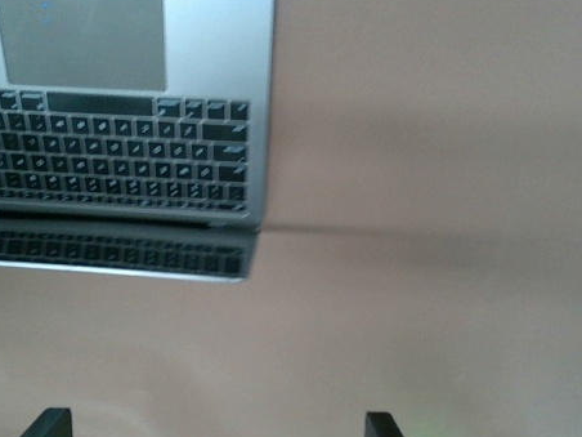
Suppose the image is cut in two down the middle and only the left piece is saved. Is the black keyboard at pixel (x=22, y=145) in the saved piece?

yes

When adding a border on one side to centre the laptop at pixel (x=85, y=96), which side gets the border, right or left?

left

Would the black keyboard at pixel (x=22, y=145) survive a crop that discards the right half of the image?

yes

